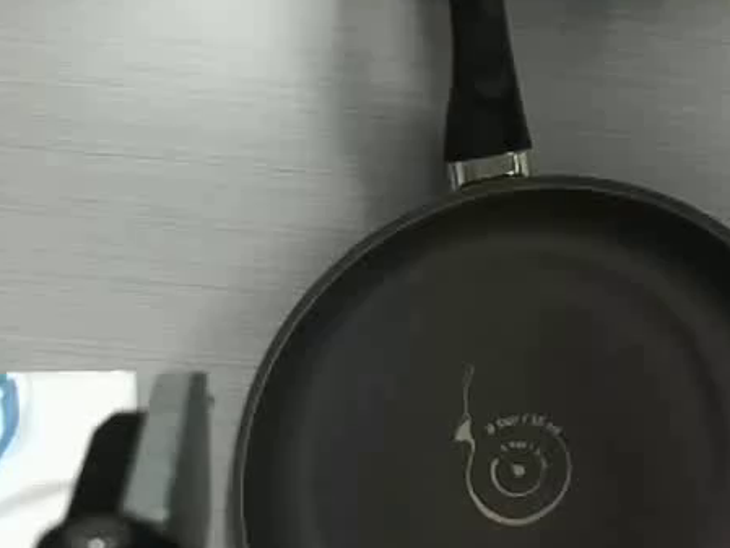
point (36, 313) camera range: 626 mm
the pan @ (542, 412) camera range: 638 mm
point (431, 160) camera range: 637 mm
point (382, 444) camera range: 631 mm
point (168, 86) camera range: 622 mm
